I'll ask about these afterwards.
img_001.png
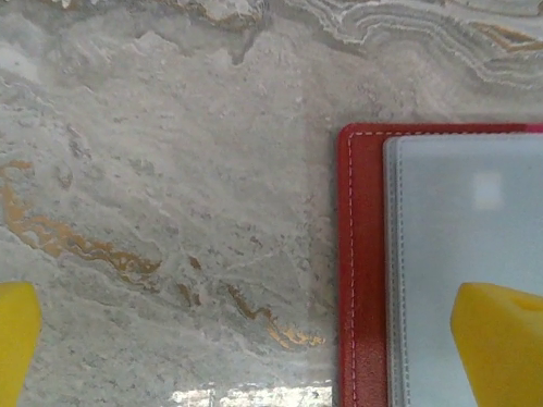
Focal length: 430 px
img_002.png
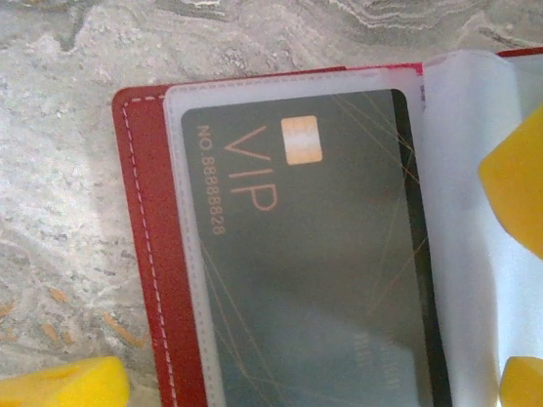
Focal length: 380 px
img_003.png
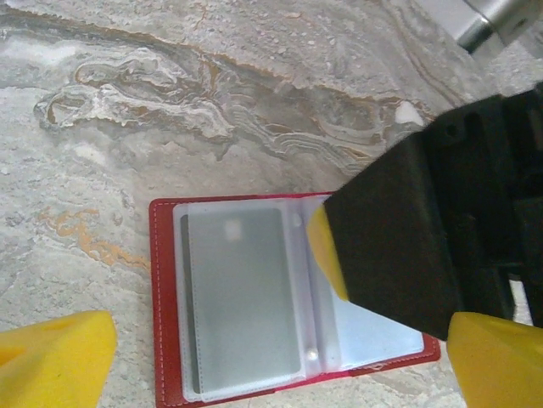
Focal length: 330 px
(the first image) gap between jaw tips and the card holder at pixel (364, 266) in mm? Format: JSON {"estimate_mm": 49}
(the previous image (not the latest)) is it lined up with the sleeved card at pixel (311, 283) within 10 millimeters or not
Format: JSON {"estimate": false}
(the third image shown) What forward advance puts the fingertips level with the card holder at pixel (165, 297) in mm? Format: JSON {"estimate_mm": 64}
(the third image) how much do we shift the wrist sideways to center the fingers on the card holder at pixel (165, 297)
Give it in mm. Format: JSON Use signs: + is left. {"left_mm": 59}
